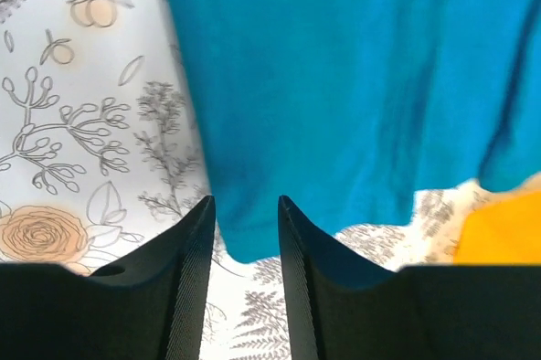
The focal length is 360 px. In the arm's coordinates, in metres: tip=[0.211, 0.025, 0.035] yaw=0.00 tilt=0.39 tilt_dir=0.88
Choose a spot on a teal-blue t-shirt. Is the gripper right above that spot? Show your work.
Teal-blue t-shirt: pixel (363, 68)
Where the gripper would land: (234, 174)
Offset right in the image ≈ 0.056 m
Offset up in the image ≈ 0.046 m
Image right, in the arm's axes = (cos(yaw), sin(yaw)) = (cos(0.00), sin(0.00)) = (1.000, 0.000)
Image up, in the arm's axes = (-sin(yaw), cos(yaw)) = (0.000, 1.000)
Move = offset right × image right + offset up × image up = 0.056 × (1.000, 0.000) + 0.046 × (0.000, 1.000) = (0.056, 0.046) m
New position = tip + move = (0.211, 0.025) + (0.056, 0.046) = (0.267, 0.071) m
Distance to move = √(0.056² + 0.046²) = 0.072 m
Lined up (within 0.02 m)? 0.072 ≥ 0.02, so no
